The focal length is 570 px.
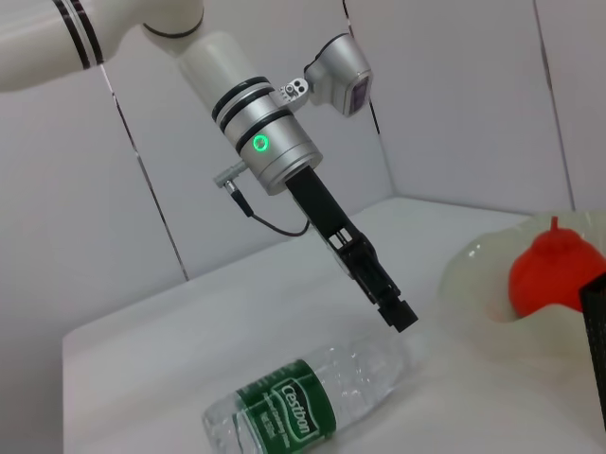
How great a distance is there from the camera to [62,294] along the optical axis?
2.895ft

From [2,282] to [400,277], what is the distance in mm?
583

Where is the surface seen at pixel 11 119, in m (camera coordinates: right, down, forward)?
(-0.420, -0.154, 0.817)

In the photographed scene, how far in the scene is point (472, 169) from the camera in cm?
81.9

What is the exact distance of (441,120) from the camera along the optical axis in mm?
840

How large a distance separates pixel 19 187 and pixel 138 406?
0.434 metres

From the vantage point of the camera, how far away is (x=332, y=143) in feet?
3.261

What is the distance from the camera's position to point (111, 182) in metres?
0.880

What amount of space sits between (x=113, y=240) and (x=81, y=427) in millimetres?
386

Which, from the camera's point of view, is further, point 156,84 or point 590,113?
point 156,84

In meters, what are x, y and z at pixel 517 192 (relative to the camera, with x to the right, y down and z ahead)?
(0.271, -0.047, 0.752)

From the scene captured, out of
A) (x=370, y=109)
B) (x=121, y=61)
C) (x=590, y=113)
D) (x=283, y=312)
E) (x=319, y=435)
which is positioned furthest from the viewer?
(x=370, y=109)

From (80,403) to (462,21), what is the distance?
633mm

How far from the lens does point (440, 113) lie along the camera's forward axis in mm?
836

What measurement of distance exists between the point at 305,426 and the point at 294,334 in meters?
0.227

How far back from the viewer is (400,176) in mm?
1007

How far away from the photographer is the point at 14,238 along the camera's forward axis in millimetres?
846

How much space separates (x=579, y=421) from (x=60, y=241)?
74.8 cm

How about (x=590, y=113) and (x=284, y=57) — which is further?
(x=284, y=57)

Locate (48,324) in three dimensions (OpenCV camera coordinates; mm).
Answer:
(-397, 147, 882)

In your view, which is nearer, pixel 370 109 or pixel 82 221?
pixel 82 221

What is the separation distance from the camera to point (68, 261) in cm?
87.8

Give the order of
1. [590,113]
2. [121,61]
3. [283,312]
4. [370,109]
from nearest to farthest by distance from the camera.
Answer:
1. [590,113]
2. [283,312]
3. [121,61]
4. [370,109]
